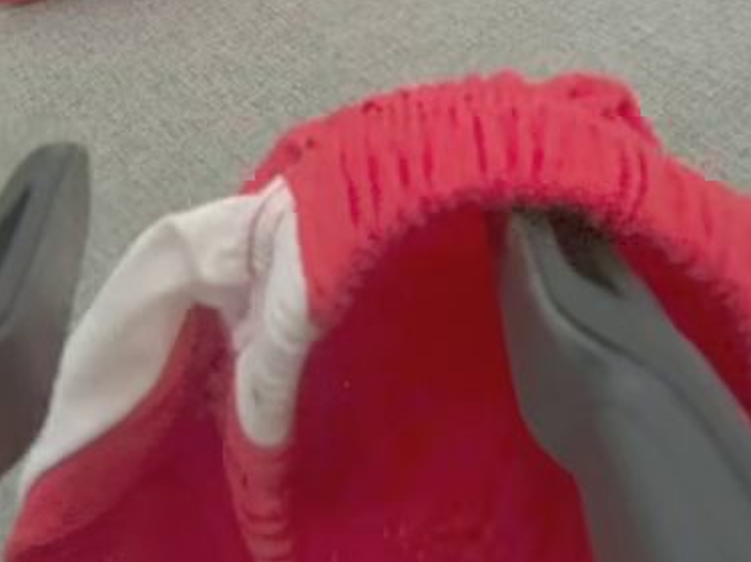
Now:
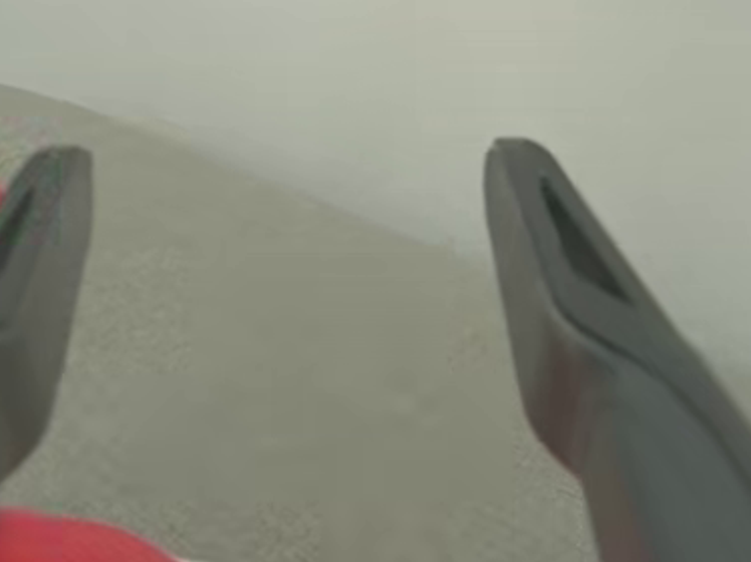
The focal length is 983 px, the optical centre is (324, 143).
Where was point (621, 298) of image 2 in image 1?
on the gripper
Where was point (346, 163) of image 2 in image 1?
out of view
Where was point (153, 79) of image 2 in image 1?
out of view
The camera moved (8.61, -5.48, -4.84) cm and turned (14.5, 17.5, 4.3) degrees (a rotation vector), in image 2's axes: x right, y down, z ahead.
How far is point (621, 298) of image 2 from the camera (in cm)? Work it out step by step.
Same point in image 1: it moves with the camera, so can't triangulate
Depth by eye ≈ 8.9 cm
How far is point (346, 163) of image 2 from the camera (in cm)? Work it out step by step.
Same point in image 1: out of view, so can't triangulate
Depth by eye ≈ 66.2 cm
